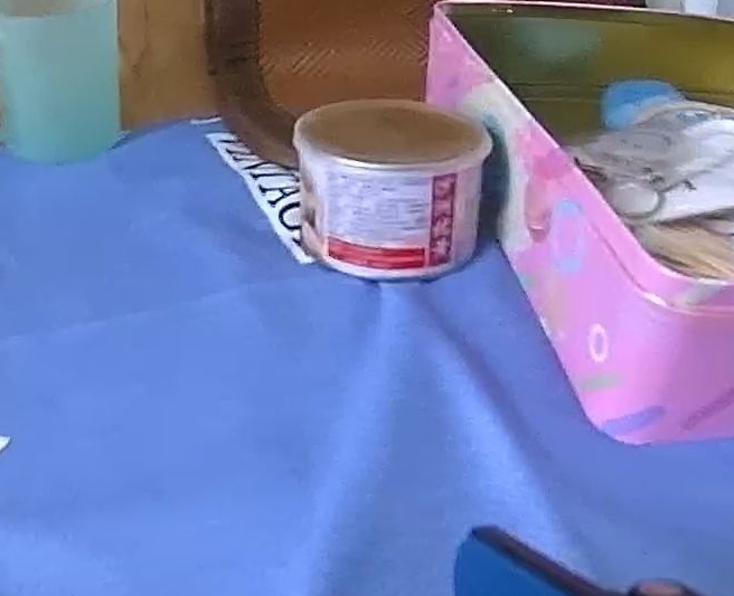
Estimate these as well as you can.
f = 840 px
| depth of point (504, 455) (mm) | 271 |
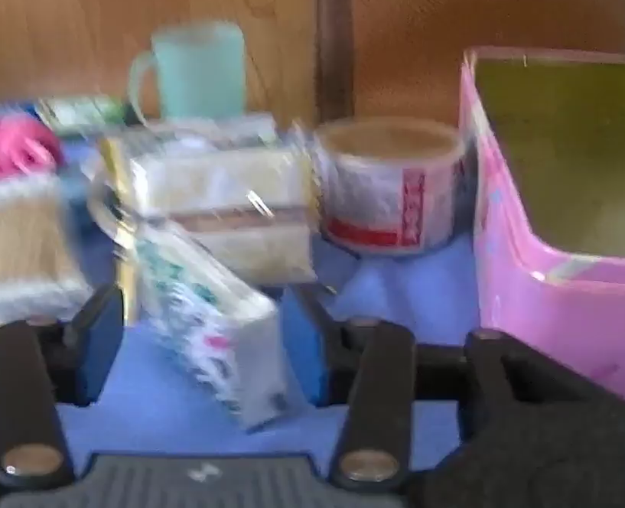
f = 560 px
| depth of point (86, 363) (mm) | 92 |
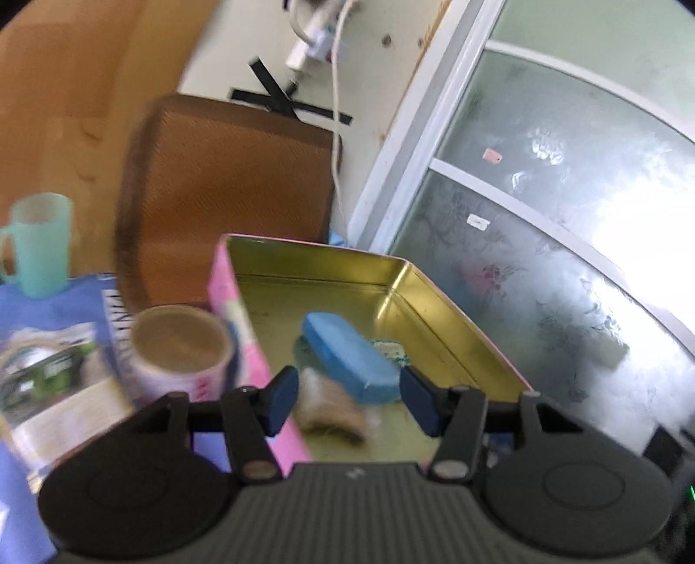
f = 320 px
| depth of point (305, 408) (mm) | 253 |
